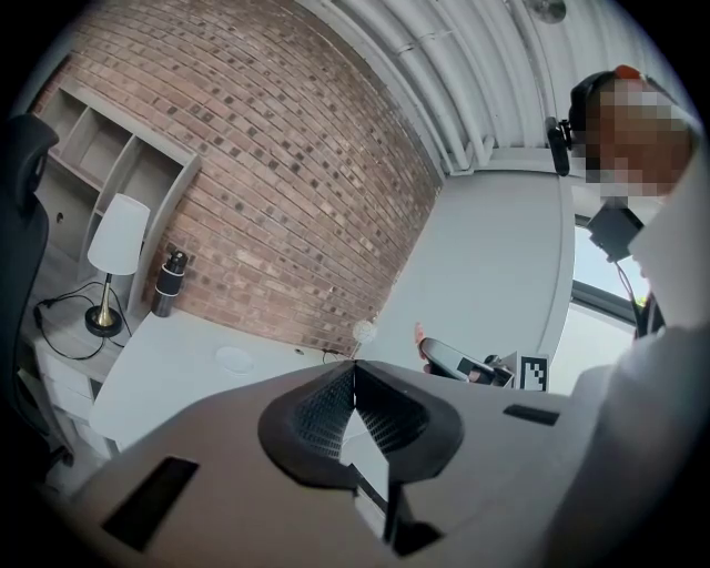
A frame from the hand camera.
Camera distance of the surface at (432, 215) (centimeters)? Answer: 140.3 centimeters
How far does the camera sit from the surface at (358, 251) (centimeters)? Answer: 104.1 centimeters
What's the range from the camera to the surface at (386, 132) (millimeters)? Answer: 904 millimeters
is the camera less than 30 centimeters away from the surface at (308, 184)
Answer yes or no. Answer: No
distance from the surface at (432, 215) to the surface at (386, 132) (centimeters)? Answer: 81.5 centimeters
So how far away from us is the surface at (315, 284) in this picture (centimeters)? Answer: 92.3 centimeters
